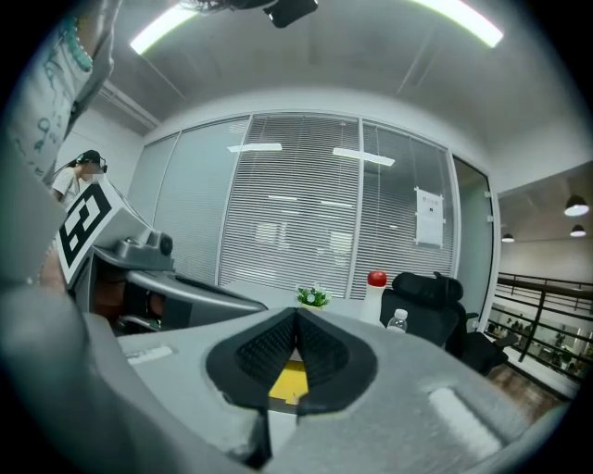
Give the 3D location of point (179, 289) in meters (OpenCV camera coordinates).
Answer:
(-0.070, 0.030, 0.065)

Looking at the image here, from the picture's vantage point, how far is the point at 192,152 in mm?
1277

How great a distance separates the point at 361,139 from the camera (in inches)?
42.40

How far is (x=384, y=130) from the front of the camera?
107.3cm

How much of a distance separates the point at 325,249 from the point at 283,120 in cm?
135.4

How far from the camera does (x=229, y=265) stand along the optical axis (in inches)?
44.99

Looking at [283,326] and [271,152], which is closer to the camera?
[283,326]

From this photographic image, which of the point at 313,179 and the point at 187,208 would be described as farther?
the point at 187,208

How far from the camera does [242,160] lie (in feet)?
3.92

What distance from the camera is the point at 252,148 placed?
3.918 feet

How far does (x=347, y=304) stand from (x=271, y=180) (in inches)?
45.20

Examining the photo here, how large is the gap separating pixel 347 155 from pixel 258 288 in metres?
1.34

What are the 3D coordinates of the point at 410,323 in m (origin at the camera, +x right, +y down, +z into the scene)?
(0.593, 0.455, 0.556)

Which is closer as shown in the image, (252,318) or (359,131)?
(252,318)

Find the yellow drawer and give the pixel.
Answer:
(291, 380)

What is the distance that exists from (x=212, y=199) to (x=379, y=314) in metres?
1.53

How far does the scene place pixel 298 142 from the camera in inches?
45.38

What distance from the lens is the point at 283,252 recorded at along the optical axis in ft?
3.63
